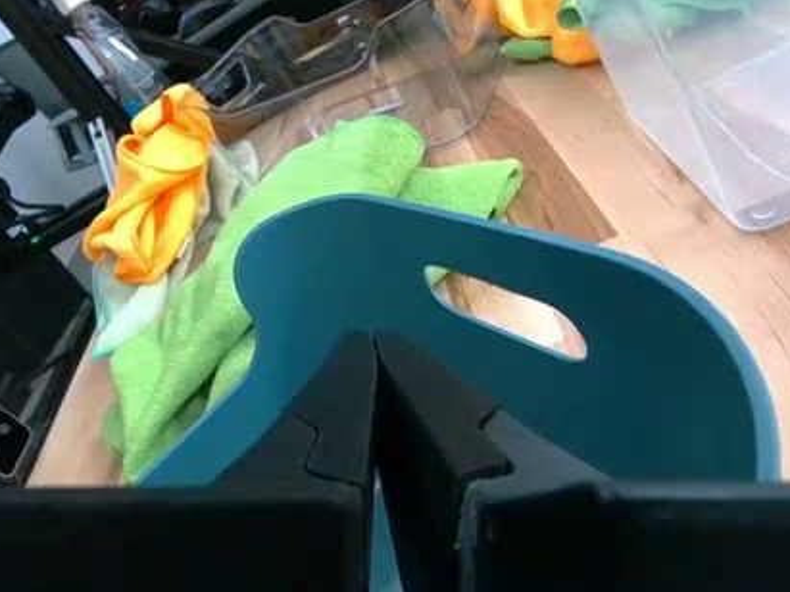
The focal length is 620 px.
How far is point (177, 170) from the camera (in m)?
0.517
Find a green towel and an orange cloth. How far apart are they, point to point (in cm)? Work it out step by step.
Green towel: at (181, 364), depth ≈ 30.8 cm
Orange cloth: at (143, 227), depth ≈ 52.6 cm
Offset in the image plane ≈ 11.0 cm
Depth offset = 52.6 - 30.8 = 21.8 cm
Straight-line distance = √(offset in the image plane² + depth offset²) = √(11.0² + 21.8²) = 24.4 cm
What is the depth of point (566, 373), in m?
0.159
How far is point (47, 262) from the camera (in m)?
2.946
